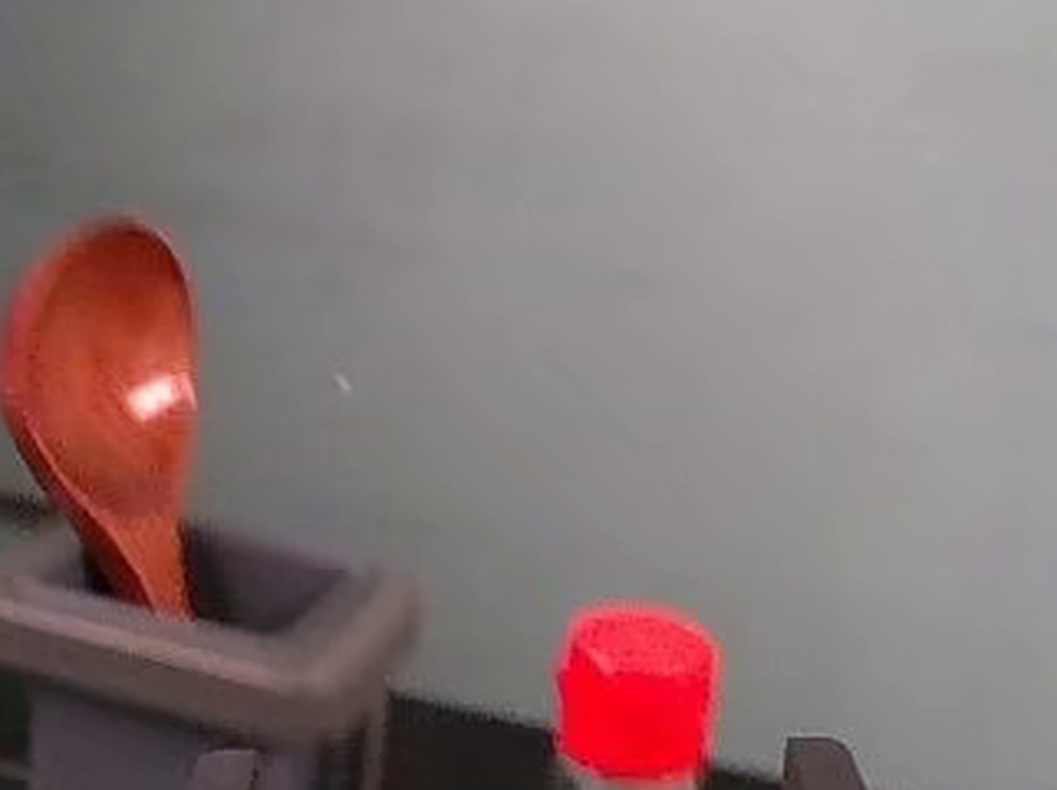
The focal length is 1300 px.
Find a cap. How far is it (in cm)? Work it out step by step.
Pixel: (643, 666)
Opposite edges: (626, 777), (646, 607)
Apparent size = √((646 - 626)² + (777 - 607)²) = 171 px
True size ≈ 3.2 cm
Distance from the camera = focal length · true size / apparent size = 1300 · 3.2 / 171 = 24.3 cm
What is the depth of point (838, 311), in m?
0.77
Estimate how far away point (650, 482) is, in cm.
82.5
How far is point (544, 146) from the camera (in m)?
0.80
